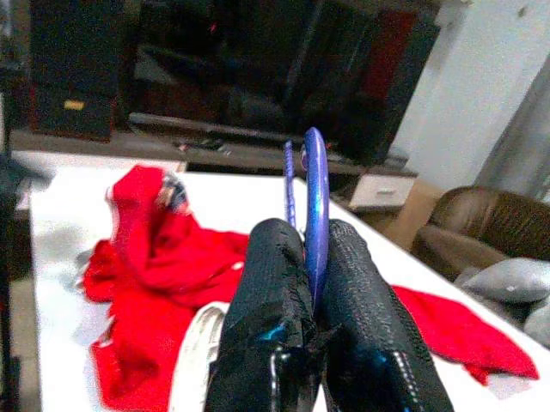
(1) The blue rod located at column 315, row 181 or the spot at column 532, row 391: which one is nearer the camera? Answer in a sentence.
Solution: In this photo, of the blue rod located at column 315, row 181 and the spot at column 532, row 391, the one closer to the camera is the blue rod located at column 315, row 181.
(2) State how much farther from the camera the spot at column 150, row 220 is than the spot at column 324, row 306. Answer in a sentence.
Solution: How much farther the spot at column 150, row 220 is than the spot at column 324, row 306 from the camera: 0.326 meters.
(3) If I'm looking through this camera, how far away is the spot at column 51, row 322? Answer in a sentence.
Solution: From where the picture was taken, the spot at column 51, row 322 is about 0.349 meters away.
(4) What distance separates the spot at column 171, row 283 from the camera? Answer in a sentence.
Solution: The estimated depth of the spot at column 171, row 283 from the camera is 0.371 meters.
